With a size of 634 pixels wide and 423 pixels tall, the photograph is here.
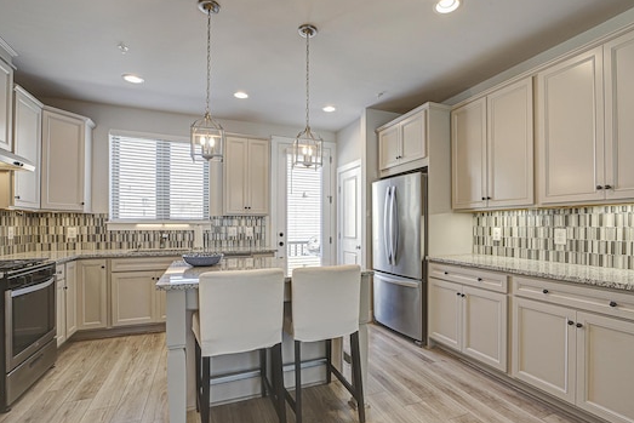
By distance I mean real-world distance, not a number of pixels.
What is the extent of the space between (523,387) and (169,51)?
3.83 m

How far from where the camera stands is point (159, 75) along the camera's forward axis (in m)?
3.48

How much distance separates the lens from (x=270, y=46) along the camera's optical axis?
2.90 meters

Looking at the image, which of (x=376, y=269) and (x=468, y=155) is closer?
(x=468, y=155)

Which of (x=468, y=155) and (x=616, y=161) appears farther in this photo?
(x=468, y=155)

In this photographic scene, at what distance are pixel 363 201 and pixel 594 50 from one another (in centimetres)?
259

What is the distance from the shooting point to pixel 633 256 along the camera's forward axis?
225 cm

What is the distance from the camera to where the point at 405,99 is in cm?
402

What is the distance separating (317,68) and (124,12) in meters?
1.53

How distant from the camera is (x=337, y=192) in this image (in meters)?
5.20

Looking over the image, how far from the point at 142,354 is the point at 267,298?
2.17m

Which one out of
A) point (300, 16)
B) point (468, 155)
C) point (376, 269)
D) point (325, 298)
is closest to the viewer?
point (325, 298)

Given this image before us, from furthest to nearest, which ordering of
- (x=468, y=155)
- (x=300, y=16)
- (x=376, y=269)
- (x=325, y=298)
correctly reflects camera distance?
(x=376, y=269)
(x=468, y=155)
(x=300, y=16)
(x=325, y=298)

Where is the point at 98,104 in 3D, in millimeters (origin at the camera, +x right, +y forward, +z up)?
(-2579, 4307, 1258)

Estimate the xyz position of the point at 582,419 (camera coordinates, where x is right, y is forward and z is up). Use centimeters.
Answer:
(165, 203, -130)

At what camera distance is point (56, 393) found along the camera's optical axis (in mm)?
2610

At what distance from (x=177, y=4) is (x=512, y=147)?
2713mm

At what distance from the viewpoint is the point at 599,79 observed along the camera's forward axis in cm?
220

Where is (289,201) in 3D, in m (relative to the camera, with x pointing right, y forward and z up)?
(-0.39, 5.02, 0.13)

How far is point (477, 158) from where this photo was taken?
3.18 m

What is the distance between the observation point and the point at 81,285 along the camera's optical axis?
12.2 ft

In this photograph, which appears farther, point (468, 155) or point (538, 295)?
point (468, 155)

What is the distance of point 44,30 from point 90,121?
59.3 inches
